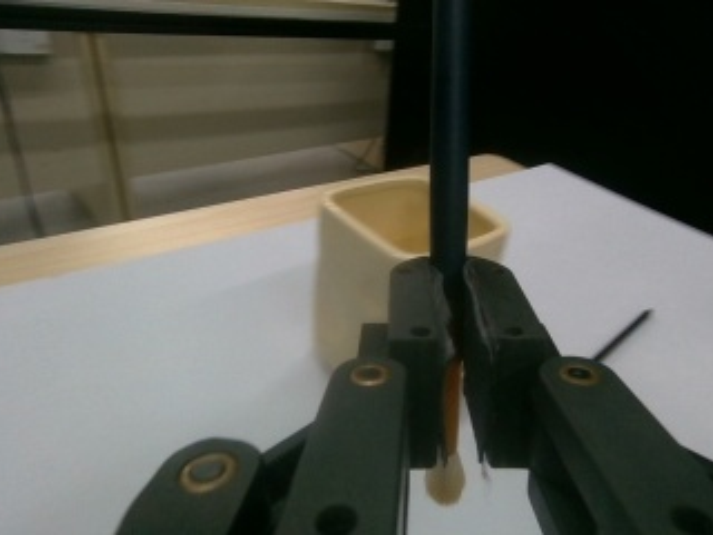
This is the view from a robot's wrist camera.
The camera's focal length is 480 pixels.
sensor-to-spot at pixel (90, 45) distance: 122.3 centimeters.
measured distance the spot at pixel (386, 197) to the spot at pixel (567, 326): 18.4 centimeters.
nearer item, the spot at pixel (386, 197) vs the spot at pixel (567, 326): The spot at pixel (386, 197).
the spot at pixel (288, 110) camera depth: 165.3 centimeters.
farthest of the spot at pixel (154, 455) and the spot at pixel (491, 183): The spot at pixel (491, 183).
3D distance between the spot at pixel (154, 455) and the spot at pixel (90, 45): 128.4 centimeters.
the spot at pixel (584, 339) camera distance: 35.0 centimeters.
true distance the spot at pixel (288, 110) to the spot at pixel (491, 183): 121.5 centimeters.
